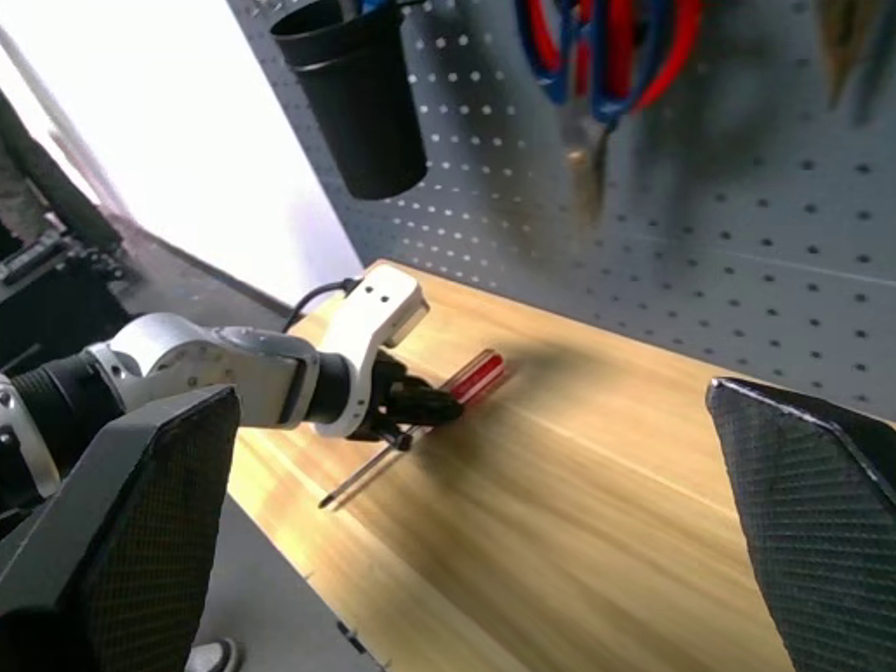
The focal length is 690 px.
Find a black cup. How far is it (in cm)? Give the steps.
Location: (348, 65)
Edges: (316, 117), (405, 73)
Apparent size = √((405 - 316)² + (117 - 73)²) = 99 px
Actual size ≈ 6.2 cm
Depth = focal length × actual size / apparent size = 690 × 6.2 / 99 = 43.2 cm
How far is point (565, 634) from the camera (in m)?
0.378
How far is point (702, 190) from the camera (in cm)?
37.6
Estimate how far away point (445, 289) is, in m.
0.679
